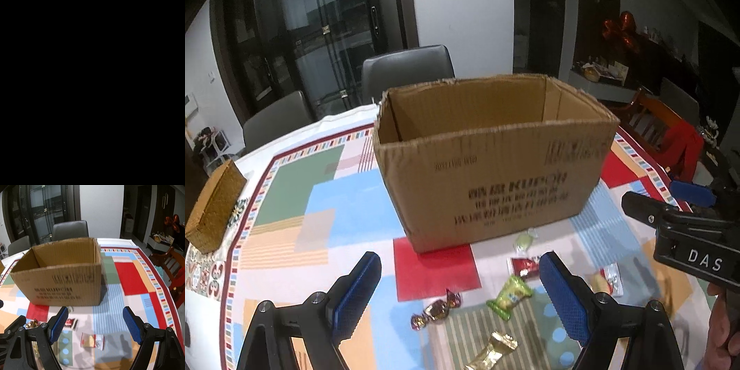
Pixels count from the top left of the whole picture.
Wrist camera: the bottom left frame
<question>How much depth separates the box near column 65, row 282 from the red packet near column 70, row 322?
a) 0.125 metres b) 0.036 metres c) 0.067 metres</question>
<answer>b) 0.036 metres</answer>
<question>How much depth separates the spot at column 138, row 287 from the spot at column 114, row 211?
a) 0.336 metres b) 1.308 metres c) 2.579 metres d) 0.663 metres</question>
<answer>d) 0.663 metres</answer>
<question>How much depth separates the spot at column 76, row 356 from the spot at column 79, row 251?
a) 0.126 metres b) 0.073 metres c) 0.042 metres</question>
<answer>a) 0.126 metres</answer>
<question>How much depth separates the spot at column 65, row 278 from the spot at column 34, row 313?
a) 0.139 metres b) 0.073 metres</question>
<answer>b) 0.073 metres</answer>
